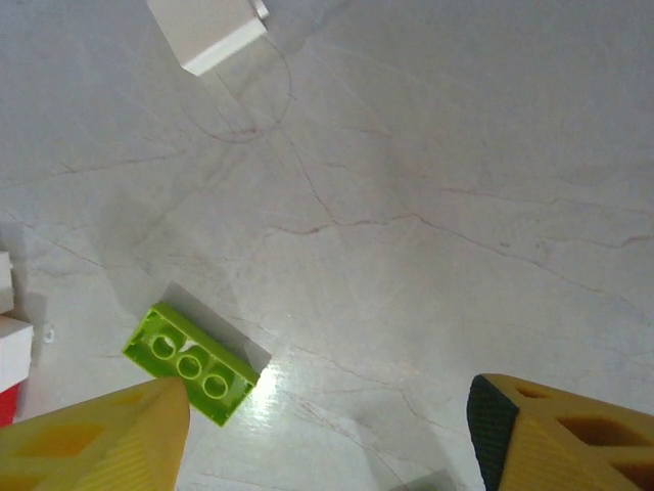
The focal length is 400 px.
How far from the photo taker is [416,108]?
175mm

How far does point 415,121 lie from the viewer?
0.576 ft

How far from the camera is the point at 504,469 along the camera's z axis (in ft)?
0.254

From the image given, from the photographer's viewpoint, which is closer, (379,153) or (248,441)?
(379,153)

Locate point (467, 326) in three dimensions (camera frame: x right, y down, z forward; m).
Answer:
(0.068, 0.037, 0.188)

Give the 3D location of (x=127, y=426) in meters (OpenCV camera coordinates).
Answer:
(-0.033, 0.030, 0.068)

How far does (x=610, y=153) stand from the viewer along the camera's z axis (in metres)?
0.168

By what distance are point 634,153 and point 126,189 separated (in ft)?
0.756

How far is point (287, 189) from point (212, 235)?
0.145 feet

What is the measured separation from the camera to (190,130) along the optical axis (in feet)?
0.621

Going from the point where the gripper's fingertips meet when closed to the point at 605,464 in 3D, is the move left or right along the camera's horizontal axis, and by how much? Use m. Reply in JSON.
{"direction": "right", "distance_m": 0.038}

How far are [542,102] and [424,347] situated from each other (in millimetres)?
120

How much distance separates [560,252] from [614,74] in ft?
0.248

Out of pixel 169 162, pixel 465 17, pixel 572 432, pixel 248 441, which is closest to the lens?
pixel 572 432

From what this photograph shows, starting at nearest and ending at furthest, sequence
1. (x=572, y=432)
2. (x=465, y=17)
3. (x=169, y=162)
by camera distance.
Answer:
(x=572, y=432) → (x=465, y=17) → (x=169, y=162)

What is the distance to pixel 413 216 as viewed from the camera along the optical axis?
0.599 ft

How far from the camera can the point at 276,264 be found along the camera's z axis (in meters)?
0.195

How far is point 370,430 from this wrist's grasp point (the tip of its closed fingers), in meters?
0.127

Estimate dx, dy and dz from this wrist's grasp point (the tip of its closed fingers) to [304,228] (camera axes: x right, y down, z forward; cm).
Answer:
(-1.0, -4.4, 9.7)

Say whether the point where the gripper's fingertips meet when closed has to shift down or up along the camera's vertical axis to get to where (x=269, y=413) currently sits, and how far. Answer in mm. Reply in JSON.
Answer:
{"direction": "down", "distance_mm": 52}

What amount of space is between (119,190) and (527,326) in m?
0.207

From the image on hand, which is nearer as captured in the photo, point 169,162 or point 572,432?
point 572,432

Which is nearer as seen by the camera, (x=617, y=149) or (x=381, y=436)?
(x=617, y=149)

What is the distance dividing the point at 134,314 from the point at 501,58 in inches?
8.36

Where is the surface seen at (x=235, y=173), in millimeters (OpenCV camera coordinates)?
(-41, -35, 190)

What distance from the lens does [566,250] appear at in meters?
0.176

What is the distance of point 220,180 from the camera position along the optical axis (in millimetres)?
192
